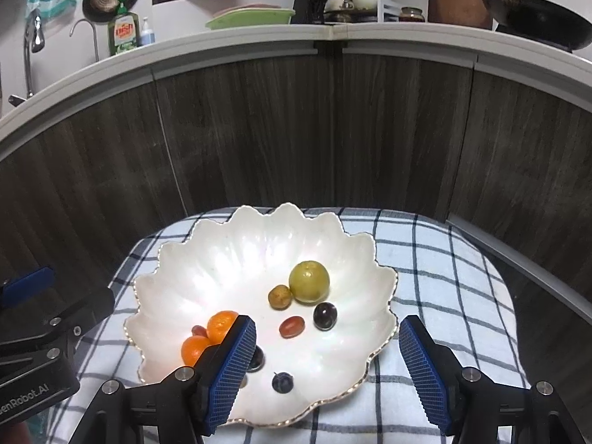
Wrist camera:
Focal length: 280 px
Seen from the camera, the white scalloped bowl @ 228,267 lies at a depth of 34.6 cm.
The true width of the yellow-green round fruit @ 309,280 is 4.5 cm.
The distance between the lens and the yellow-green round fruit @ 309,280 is 29.4 cm.
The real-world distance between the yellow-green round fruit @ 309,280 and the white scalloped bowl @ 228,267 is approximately 12.4 cm.
